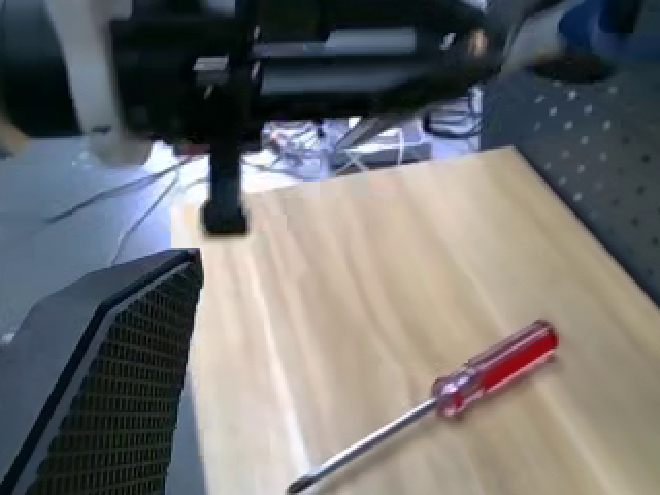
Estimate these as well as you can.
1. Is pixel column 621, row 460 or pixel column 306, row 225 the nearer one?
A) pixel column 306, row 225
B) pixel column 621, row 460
B
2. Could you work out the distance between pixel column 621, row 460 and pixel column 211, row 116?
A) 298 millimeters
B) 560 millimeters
A
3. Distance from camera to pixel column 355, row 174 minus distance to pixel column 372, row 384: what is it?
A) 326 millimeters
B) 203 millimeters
B
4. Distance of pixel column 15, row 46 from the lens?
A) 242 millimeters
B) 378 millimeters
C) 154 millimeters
A
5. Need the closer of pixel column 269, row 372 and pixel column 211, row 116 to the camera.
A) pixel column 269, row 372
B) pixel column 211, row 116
B
